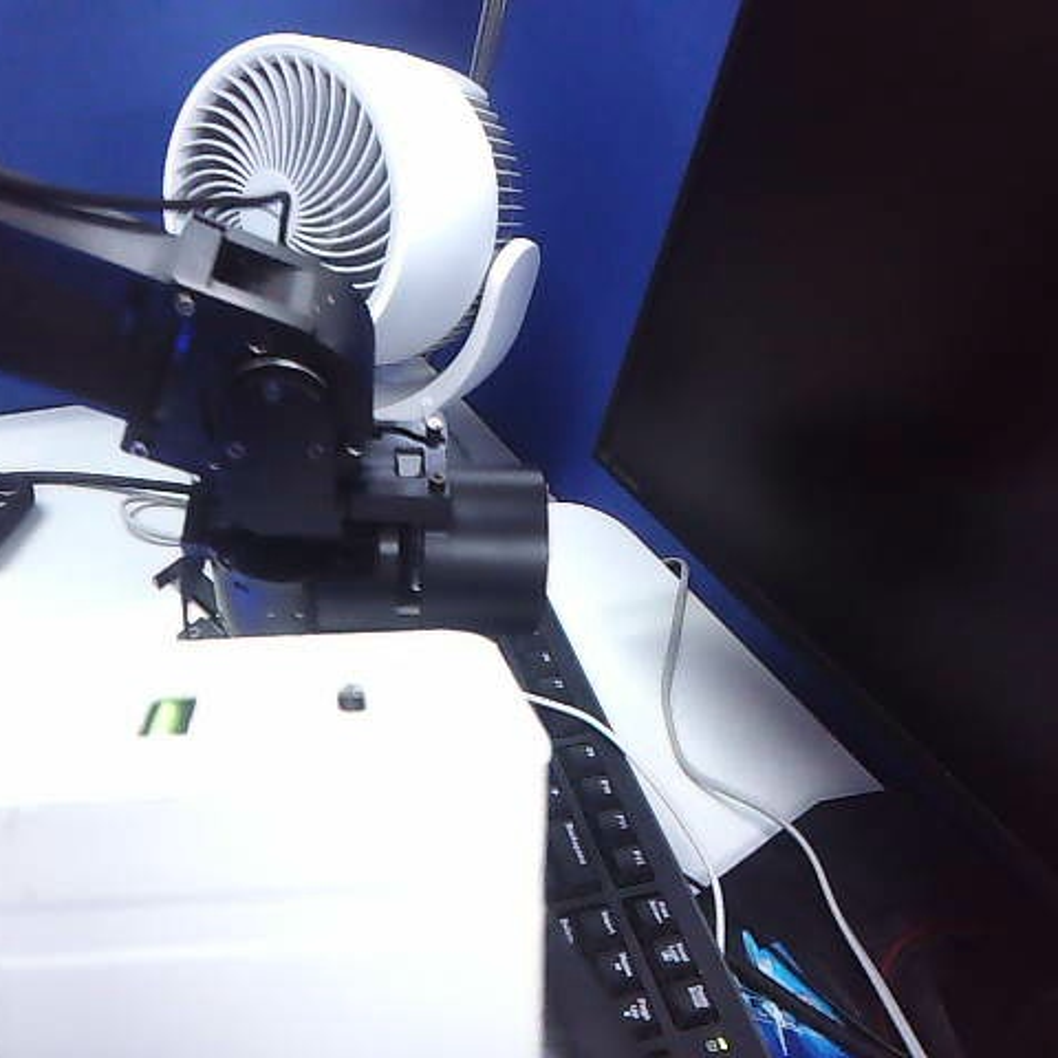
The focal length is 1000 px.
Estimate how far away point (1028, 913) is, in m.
0.506
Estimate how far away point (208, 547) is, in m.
0.326
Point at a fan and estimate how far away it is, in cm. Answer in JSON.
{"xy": [384, 144], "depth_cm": 55.3}
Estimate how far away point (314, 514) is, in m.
0.298
